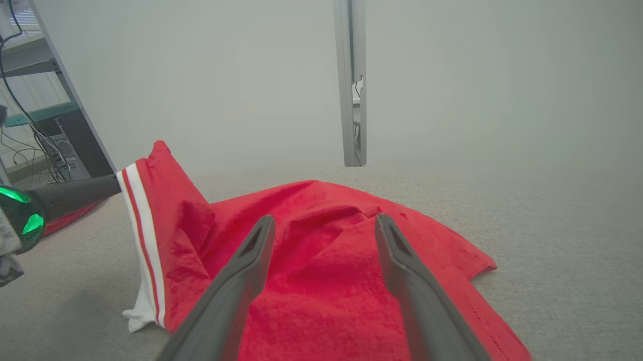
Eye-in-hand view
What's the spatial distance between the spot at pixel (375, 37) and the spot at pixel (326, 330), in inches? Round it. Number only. 27
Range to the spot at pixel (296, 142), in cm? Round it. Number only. 80
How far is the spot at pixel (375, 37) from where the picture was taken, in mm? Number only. 619
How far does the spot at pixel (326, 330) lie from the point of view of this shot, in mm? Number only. 182
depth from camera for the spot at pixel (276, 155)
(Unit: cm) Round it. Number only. 84
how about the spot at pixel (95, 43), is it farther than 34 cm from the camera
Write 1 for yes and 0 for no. 1
